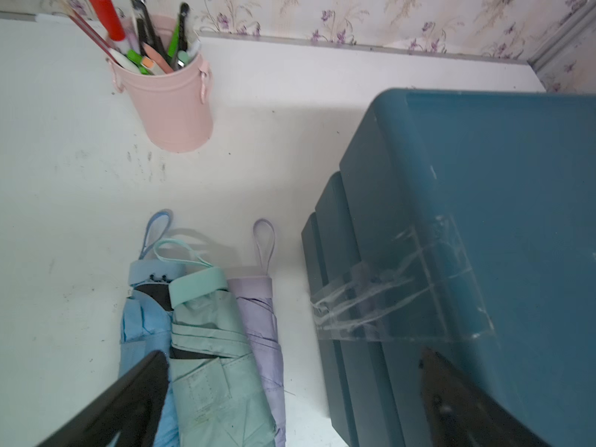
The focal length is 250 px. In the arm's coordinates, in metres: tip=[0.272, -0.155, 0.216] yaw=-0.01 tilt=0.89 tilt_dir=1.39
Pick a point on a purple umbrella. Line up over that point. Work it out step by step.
Purple umbrella: at (261, 329)
Going straight down, the gripper lands at: (262, 346)
Gap right in the image ≈ -0.001 m
Gap up in the image ≈ 0.015 m
Image right, in the arm's axes = (cos(yaw), sin(yaw)) = (cos(-0.01), sin(-0.01)) = (1.000, -0.010)
Image up, in the arm's axes = (-sin(yaw), cos(yaw)) = (0.010, 1.000)
Move = gap right · image right + gap up · image up = -0.001 · (1.000, -0.010) + 0.015 · (0.010, 1.000) = (-0.001, 0.015) m
New position = tip + move = (0.272, -0.155) + (-0.001, 0.015) = (0.271, -0.140) m
Length of the move = √((-0.001)² + 0.015²) = 0.015 m
Lined up already (within 0.02 m)? 0.015 < 0.02, so yes
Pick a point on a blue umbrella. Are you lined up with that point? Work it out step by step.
Blue umbrella: at (141, 329)
Going straight down, the gripper lands at: (262, 346)
Gap right in the image ≈ -0.113 m
Gap up in the image ≈ 0.015 m
Image right, in the arm's axes = (cos(yaw), sin(yaw)) = (cos(-0.01), sin(-0.01)) = (1.000, -0.010)
Image up, in the arm's axes = (-sin(yaw), cos(yaw)) = (0.010, 1.000)
Move = gap right · image right + gap up · image up = -0.113 · (1.000, -0.010) + 0.015 · (0.010, 1.000) = (-0.113, 0.016) m
New position = tip + move = (0.272, -0.155) + (-0.113, 0.016) = (0.159, -0.139) m
Length of the move = √((-0.113)² + 0.016²) = 0.114 m
Lined up (within 0.02 m)? 0.114 ≥ 0.02, so no
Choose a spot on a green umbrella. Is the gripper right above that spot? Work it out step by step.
Green umbrella: at (211, 348)
Going straight down, the gripper lands at: (262, 346)
Gap right in the image ≈ -0.047 m
Gap up in the image ≈ 0.000 m
Image right, in the arm's axes = (cos(yaw), sin(yaw)) = (cos(-0.01), sin(-0.01)) = (1.000, -0.010)
Image up, in the arm's axes = (-sin(yaw), cos(yaw)) = (0.010, 1.000)
Move = gap right · image right + gap up · image up = -0.047 · (1.000, -0.010) + 0.000 · (0.010, 1.000) = (-0.047, 0.000) m
New position = tip + move = (0.272, -0.155) + (-0.047, 0.000) = (0.225, -0.155) m
Length of the move = √((-0.047)² + 0.000²) = 0.047 m
Lined up (within 0.02 m)? 0.047 ≥ 0.02, so no
